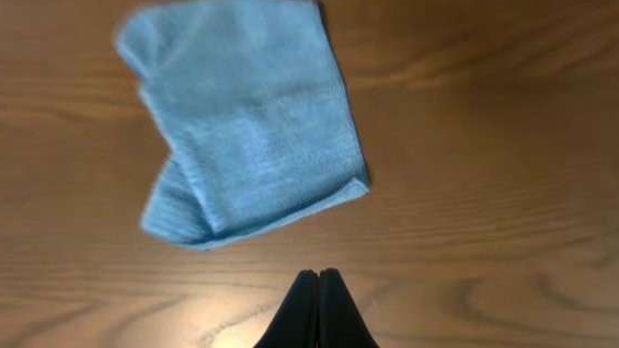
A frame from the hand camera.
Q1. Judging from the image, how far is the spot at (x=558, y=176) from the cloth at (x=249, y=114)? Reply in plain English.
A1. Estimated: 11.2 inches.

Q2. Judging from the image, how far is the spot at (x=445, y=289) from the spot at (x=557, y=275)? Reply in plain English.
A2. Estimated: 3.9 inches.

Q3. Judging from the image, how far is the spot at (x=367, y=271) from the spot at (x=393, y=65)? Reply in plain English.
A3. Estimated: 7.7 inches.

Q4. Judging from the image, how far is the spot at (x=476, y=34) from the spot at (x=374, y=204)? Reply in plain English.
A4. Estimated: 7.4 inches.

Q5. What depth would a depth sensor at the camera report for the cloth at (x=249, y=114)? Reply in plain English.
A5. It's about 12.5 inches away.

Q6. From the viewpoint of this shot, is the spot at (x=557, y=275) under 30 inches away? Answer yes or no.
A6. yes

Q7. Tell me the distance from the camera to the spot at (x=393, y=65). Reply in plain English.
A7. Maybe 13.2 inches.

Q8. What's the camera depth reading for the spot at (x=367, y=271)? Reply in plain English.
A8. The spot at (x=367, y=271) sits about 12.9 inches away.

